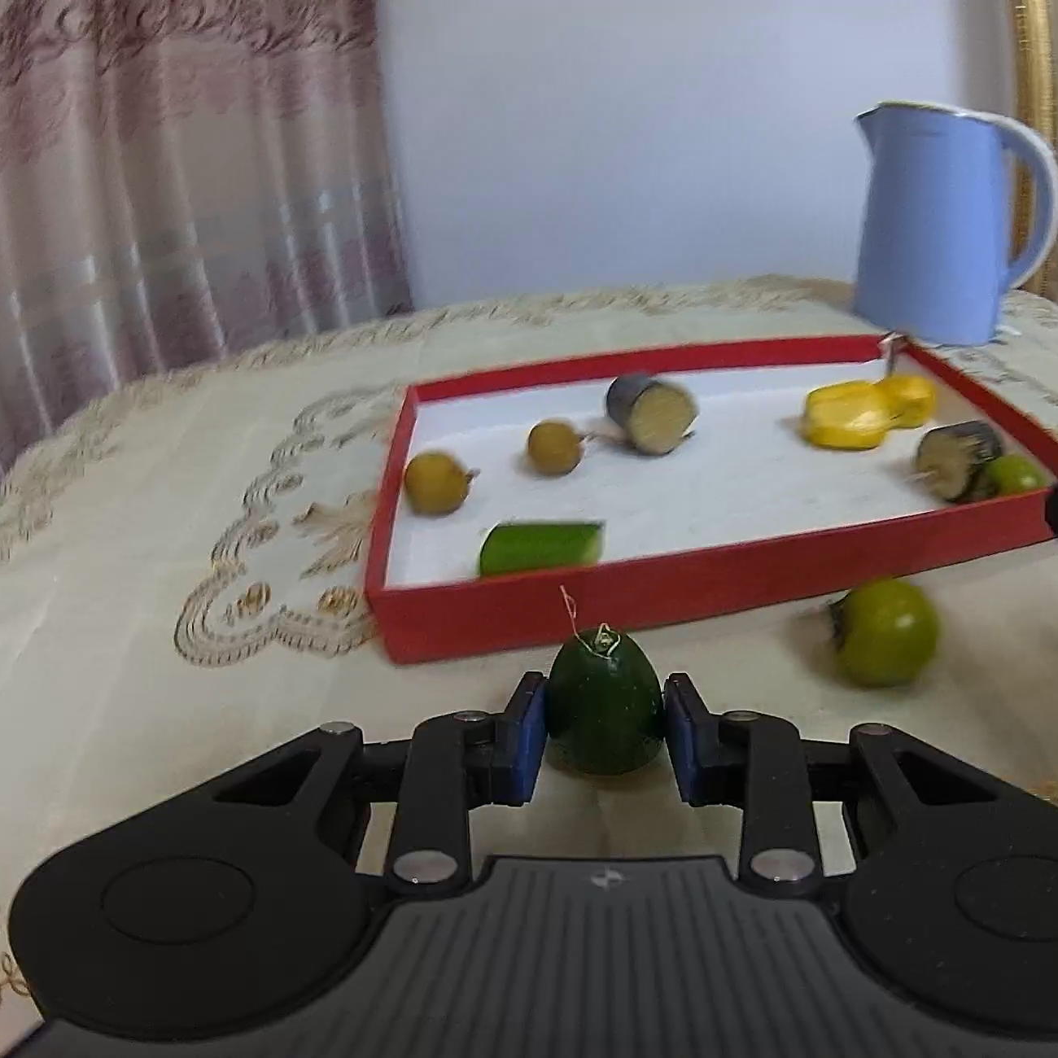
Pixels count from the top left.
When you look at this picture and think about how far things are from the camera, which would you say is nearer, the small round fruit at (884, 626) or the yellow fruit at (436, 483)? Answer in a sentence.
I'd say the small round fruit.
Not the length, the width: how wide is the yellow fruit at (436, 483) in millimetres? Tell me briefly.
About 29 millimeters across.
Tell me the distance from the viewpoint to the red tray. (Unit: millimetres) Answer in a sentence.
Its depth is about 188 millimeters.
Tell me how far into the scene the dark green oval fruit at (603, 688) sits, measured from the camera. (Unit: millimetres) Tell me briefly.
131 millimeters from the camera.
